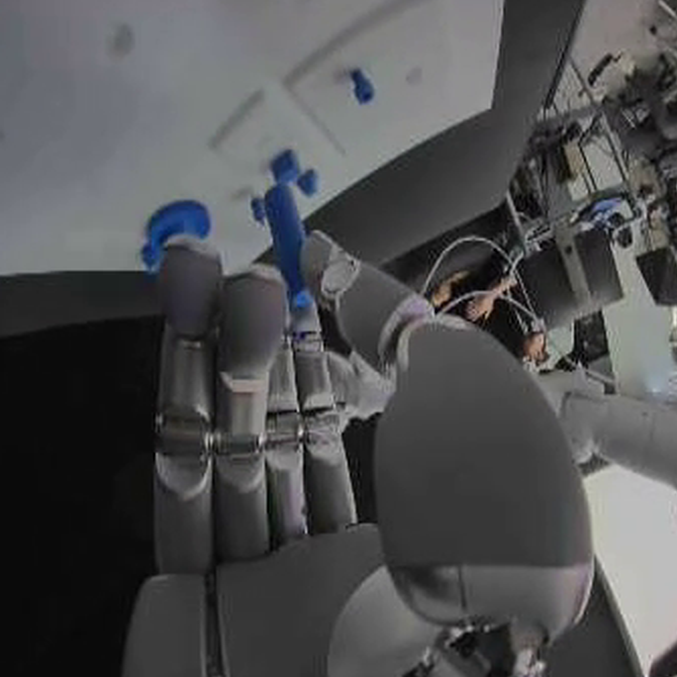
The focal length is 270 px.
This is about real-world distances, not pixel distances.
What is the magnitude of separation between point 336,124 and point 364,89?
0.054 metres

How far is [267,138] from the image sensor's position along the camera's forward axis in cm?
19.6

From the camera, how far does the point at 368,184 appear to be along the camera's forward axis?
13.27 inches

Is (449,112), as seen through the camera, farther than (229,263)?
No

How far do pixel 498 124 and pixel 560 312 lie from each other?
108.3 centimetres

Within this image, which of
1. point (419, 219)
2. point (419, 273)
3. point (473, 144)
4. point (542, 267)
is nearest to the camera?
point (473, 144)

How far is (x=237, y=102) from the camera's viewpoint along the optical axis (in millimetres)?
154

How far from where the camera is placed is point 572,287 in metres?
0.896

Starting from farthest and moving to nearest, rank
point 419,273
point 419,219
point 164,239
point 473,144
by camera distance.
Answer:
point 419,273 → point 419,219 → point 473,144 → point 164,239

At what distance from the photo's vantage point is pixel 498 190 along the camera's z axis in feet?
1.579

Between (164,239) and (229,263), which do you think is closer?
(164,239)

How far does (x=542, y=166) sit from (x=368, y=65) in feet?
4.643

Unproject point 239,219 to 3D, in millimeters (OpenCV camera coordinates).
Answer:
(-108, -106, 279)

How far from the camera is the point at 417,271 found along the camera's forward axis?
1.396m

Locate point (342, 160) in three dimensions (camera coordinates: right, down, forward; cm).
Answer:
(0.3, -14.7, 26.0)

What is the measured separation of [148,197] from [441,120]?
0.925 ft

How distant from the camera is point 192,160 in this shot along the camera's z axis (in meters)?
0.180

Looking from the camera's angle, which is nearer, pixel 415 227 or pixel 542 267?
pixel 415 227

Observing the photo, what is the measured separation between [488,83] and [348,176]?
16.9 centimetres

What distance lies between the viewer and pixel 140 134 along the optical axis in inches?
5.27

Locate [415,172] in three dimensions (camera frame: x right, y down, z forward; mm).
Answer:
(102, -184, 341)

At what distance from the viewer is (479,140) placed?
298 mm

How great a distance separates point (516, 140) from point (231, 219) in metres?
0.398
